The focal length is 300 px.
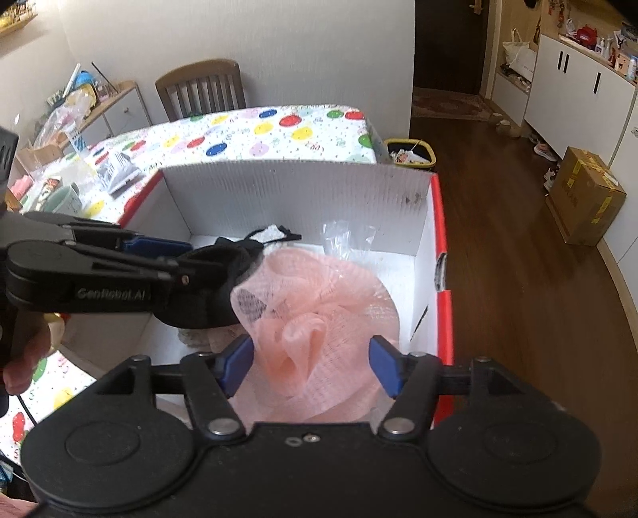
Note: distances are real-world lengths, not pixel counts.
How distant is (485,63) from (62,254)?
3182 mm

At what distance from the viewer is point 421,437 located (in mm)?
54

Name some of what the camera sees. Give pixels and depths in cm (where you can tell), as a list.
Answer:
- yellow bin (411, 154): 122.3 cm
- black cap (207, 311)
- balloon-print cloth (259, 136): 49.5 cm
- cardboard box (586, 195)
- wooden chair (199, 90): 109.4 cm
- pink mesh sponge (319, 303)

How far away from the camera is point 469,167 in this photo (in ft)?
5.155

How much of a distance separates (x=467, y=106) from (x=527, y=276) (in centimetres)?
184.9

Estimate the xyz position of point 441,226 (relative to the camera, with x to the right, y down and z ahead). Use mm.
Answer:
(86, -31, 186)

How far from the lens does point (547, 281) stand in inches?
41.52

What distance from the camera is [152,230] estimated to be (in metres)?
0.276

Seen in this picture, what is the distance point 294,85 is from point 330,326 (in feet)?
4.203

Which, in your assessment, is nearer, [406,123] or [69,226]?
[69,226]

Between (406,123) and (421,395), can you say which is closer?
(421,395)

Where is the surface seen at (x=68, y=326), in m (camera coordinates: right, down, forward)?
(-0.195, 0.044, 0.174)

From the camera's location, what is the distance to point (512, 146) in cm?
172.6

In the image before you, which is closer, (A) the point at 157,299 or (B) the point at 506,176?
(A) the point at 157,299

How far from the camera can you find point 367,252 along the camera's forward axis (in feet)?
1.011

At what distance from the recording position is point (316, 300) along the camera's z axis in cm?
13.2

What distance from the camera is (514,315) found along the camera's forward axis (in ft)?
3.250

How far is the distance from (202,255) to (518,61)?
2.865 meters
